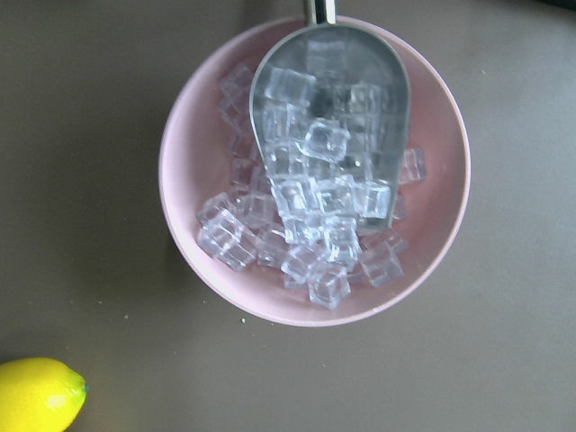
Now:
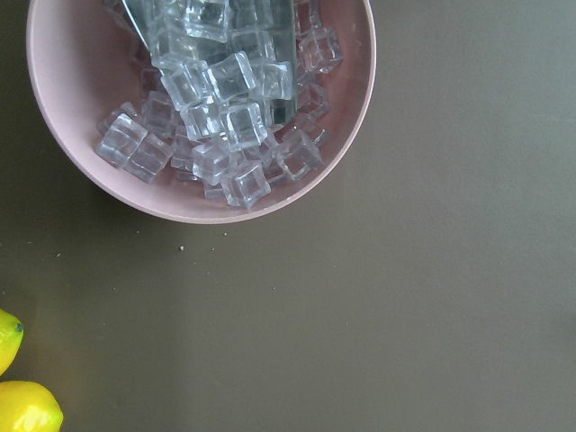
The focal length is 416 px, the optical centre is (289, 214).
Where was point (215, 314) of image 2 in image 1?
[266, 385]
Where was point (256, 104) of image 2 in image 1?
[353, 220]
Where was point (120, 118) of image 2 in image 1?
[222, 214]
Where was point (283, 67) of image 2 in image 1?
[384, 191]
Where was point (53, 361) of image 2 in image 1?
[106, 417]
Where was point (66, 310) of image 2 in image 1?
[126, 370]
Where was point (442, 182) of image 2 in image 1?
[487, 282]
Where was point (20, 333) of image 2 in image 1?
[85, 392]
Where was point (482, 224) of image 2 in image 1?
[518, 324]
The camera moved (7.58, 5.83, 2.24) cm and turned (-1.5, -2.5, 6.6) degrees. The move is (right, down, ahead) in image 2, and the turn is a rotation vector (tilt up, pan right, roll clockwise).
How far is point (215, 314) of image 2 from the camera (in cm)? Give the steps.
Match in image 1: (266, 385)
Lens distortion: small
Corrected for the turn = (266, 385) rotated by (1.5, 2.5, -6.6) degrees = (303, 373)
Shift in x = 303 - 215 = 88 px
Pixels from centre = 303 - 289 = 14 px
Depth = (focal length * move right - pixels from centre * move ahead) / shift = (416 * 7.58 - 14 * 2.24) / 88 = (3153.28 - 31.36) / 88 = 3121.92 / 88 = 35.5 cm
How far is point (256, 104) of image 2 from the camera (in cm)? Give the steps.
Match in image 1: (353, 220)
Lens distortion: small
Corrected for the turn = (353, 220) rotated by (1.5, 2.5, -6.6) degrees = (371, 201)
Shift in x = 371 - 256 = 115 px
Pixels from centre = 371 - 289 = 82 px
Depth = (focal length * move right - pixels from centre * move ahead) / shift = (416 * 7.58 - 82 * 2.24) / 115 = (3153.28 - 183.68) / 115 = 2969.6 / 115 = 25.8 cm
